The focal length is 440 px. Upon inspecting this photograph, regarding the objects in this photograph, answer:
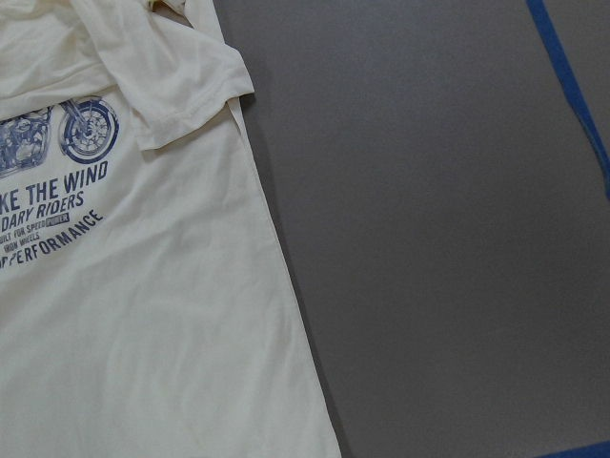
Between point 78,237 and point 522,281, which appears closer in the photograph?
point 522,281

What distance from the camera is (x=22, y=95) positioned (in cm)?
35.4

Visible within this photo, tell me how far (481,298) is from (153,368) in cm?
22.5

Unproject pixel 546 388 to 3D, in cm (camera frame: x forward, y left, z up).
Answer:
(26.3, -14.4, -9.6)

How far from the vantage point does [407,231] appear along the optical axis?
29.1 cm

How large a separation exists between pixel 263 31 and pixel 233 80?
0.049 meters

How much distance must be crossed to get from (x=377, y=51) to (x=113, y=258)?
0.794 feet

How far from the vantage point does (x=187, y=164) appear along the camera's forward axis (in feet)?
1.070

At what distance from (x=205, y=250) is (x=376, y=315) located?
126 millimetres

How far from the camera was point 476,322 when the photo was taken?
0.902ft

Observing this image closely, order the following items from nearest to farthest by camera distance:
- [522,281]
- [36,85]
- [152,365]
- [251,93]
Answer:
[522,281] → [152,365] → [251,93] → [36,85]

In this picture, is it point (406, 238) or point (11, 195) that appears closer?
point (406, 238)

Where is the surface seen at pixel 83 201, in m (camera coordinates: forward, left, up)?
(0.332, 0.168, 0.019)

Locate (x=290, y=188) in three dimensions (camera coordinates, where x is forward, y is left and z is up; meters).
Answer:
(0.310, 0.011, 0.028)

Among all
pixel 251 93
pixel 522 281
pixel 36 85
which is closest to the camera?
pixel 522 281

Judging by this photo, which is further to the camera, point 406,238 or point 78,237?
point 78,237

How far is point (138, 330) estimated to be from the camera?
0.312 meters

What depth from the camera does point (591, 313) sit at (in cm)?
26.4

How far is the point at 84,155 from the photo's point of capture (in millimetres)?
342

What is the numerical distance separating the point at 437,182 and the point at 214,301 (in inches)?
6.73

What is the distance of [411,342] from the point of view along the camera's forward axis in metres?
0.281

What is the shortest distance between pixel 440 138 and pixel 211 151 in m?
0.163

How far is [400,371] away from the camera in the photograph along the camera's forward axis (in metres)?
0.279
